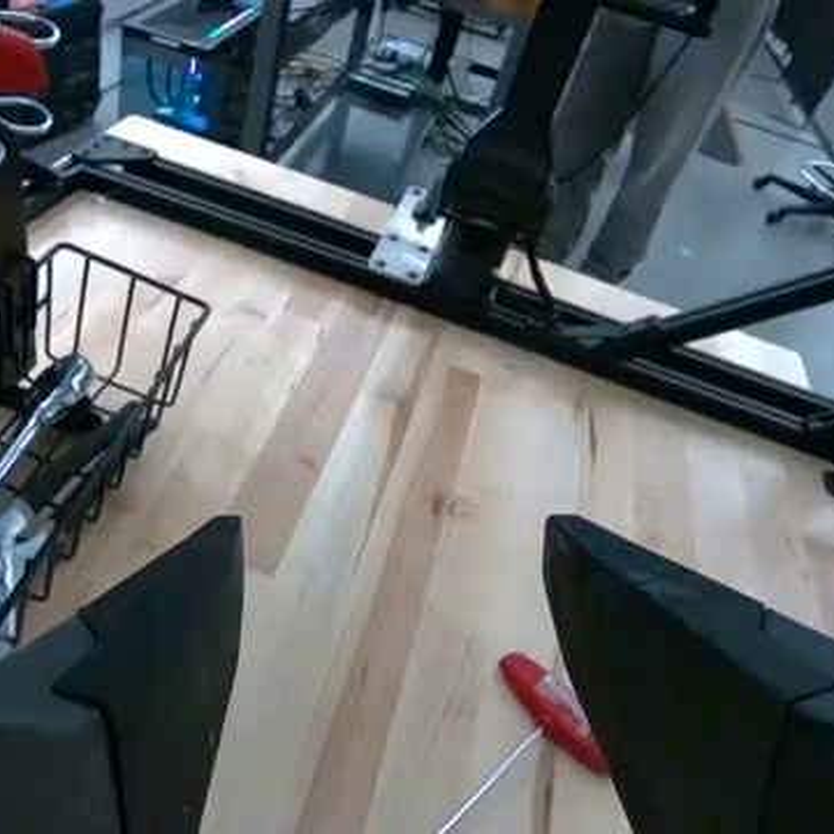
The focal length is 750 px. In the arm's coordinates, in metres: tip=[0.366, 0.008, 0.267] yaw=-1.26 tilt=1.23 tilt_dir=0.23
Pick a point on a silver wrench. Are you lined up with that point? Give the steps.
Silver wrench: at (8, 455)
Where the gripper would land, going straight down: below the picture
Gap right in the picture ≈ -0.146 m
Gap up in the picture ≈ 0.230 m
Picture right, in the arm's axes = (cos(yaw), sin(yaw)) = (cos(-1.26), sin(-1.26)) = (0.306, -0.952)
Picture up, in the arm's axes = (-sin(yaw), cos(yaw)) = (0.952, 0.306)
Move = gap right × picture right + gap up × picture up = -0.146 × (0.306, -0.952) + 0.230 × (0.952, 0.306) = (0.174, 0.209) m
Target = tip + move = (0.366, 0.008) + (0.174, 0.209) = (0.540, 0.217) m
Length of the move = √(0.174² + 0.209²) = 0.272 m
Lined up (within 0.02 m)? 0.272 ≥ 0.02, so no
